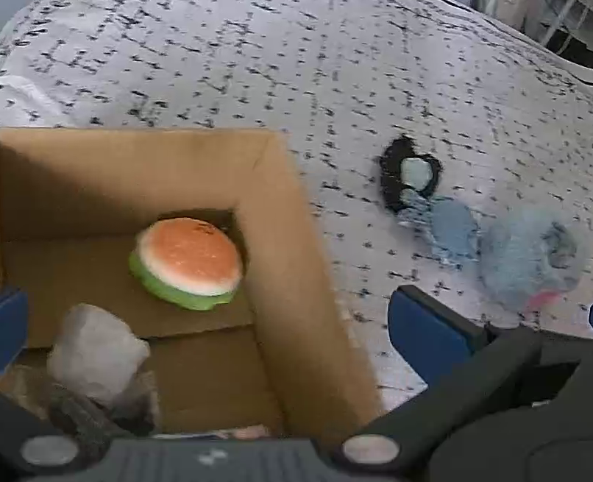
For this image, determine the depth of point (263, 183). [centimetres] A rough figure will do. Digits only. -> 31
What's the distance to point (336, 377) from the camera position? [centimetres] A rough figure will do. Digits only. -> 26
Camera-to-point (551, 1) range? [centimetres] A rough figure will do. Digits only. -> 107
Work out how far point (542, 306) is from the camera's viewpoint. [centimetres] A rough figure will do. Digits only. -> 43
